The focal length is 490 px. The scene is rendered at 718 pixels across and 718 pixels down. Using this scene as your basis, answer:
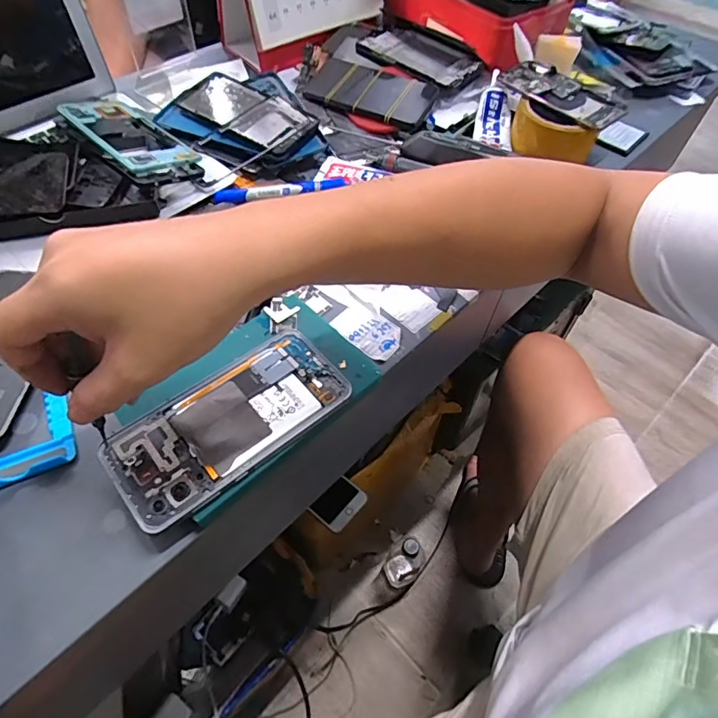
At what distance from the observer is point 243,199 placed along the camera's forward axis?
1.587 feet

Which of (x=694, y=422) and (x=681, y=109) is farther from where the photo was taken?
(x=694, y=422)

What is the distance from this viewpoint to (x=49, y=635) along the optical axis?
0.277m

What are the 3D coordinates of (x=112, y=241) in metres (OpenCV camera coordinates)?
(-0.112, -0.053, 0.221)

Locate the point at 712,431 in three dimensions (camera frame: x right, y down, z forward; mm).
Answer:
(845, 172, 1159)

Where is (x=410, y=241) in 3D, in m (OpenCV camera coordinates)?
(0.029, -0.066, 0.272)

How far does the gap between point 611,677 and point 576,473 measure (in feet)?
1.059

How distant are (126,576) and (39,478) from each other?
0.309 feet

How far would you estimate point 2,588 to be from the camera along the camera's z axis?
0.956 feet

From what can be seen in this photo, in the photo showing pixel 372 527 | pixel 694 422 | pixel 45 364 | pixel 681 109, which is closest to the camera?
pixel 45 364

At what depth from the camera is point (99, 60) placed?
0.555 m

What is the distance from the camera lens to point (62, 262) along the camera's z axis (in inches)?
8.49

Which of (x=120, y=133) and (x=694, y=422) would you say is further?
(x=694, y=422)

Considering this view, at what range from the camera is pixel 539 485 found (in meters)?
0.602

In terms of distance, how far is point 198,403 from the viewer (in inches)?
13.28

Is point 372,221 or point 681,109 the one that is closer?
point 372,221

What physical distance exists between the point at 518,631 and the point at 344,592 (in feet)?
1.765

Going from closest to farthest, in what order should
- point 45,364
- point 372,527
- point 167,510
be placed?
point 45,364 < point 167,510 < point 372,527

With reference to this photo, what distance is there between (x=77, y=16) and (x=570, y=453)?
0.739 m

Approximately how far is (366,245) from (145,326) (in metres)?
0.116

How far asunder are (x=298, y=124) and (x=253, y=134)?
5.0cm

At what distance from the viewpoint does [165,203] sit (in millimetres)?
476

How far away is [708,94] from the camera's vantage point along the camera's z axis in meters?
0.660
